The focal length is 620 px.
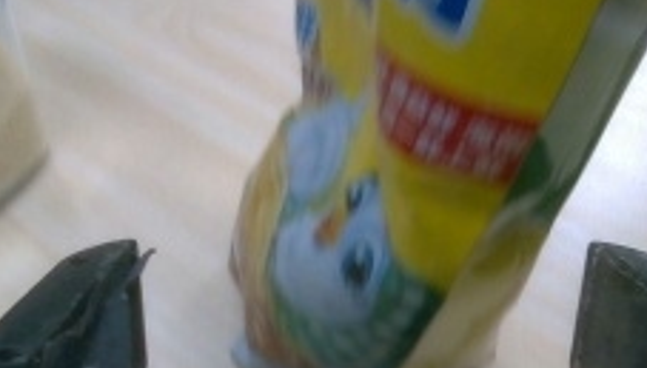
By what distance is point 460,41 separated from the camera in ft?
0.252

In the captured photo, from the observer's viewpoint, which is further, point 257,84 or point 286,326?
point 257,84

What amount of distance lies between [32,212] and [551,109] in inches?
7.52

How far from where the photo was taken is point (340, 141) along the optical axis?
131mm

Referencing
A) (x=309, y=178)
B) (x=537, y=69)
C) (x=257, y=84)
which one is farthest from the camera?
(x=257, y=84)

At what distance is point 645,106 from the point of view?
280 millimetres

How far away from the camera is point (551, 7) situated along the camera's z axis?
0.230 ft

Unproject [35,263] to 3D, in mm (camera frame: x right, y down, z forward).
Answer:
(-95, 26, 198)

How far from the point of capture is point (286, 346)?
0.478 feet

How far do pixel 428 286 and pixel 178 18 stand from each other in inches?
9.86

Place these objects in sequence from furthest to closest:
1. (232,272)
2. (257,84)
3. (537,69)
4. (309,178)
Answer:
1. (257,84)
2. (232,272)
3. (309,178)
4. (537,69)

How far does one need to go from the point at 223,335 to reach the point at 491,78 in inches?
5.20

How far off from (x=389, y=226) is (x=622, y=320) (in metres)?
0.037

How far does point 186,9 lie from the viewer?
319mm

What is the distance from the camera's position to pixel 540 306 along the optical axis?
0.658 feet

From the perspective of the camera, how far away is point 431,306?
0.104 m

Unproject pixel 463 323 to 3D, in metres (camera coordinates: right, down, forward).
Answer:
(0.026, 0.026, 0.113)

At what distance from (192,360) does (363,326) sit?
7.8 centimetres

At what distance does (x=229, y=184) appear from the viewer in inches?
9.07

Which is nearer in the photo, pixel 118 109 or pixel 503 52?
pixel 503 52

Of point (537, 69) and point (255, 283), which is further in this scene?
point (255, 283)

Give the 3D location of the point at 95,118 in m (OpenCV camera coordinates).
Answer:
(-0.094, -0.027, 0.255)
